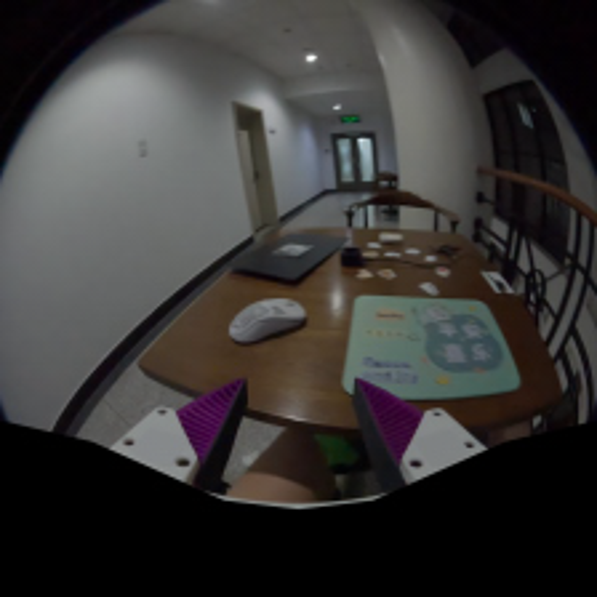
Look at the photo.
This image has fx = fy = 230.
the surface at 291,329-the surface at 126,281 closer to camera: surface at 291,329
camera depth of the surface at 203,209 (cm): 252
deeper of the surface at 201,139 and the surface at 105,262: surface at 201,139
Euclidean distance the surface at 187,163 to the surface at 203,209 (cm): 62
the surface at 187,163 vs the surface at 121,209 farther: surface at 187,163
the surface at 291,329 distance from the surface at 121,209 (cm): 204
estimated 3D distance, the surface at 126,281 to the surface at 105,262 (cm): 29
